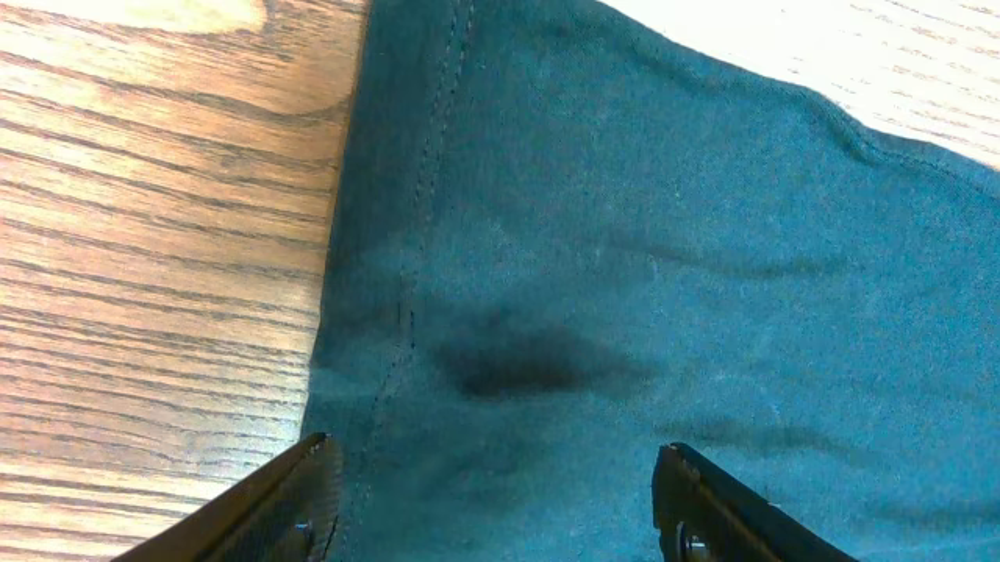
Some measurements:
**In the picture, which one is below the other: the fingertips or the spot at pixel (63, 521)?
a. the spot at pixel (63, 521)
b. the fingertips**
a

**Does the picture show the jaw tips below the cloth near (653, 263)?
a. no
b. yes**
b

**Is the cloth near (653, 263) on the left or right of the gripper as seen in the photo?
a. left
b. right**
b

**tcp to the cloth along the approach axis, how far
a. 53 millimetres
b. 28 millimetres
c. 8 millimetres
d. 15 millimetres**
a

